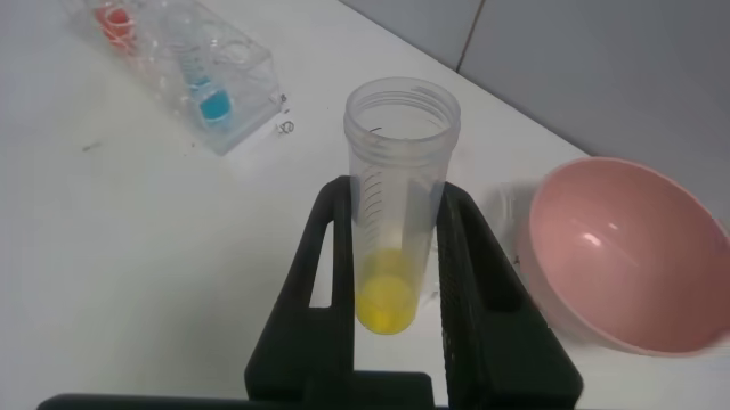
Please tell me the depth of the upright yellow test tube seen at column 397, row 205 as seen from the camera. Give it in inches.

approx. 4.4 inches

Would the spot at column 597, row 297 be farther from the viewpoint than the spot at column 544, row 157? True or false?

false

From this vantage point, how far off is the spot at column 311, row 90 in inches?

approx. 16.0 inches

